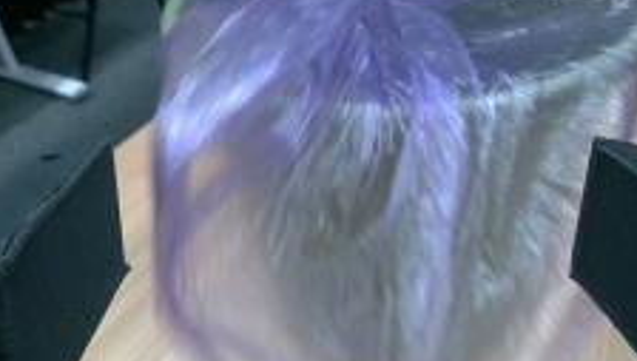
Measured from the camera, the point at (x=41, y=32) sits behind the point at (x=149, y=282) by one hundred eighty-four centimetres.
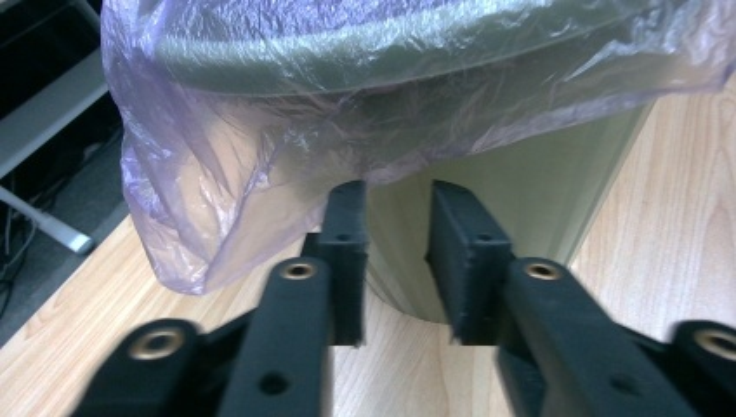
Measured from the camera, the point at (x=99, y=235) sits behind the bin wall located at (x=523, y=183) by one hundred thirty-three centimetres.
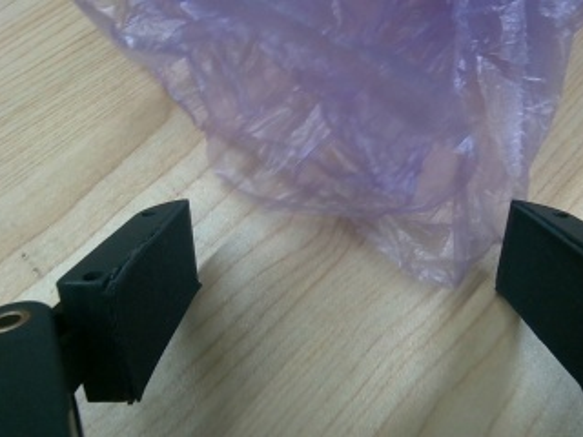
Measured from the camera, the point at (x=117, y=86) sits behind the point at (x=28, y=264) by three centimetres.
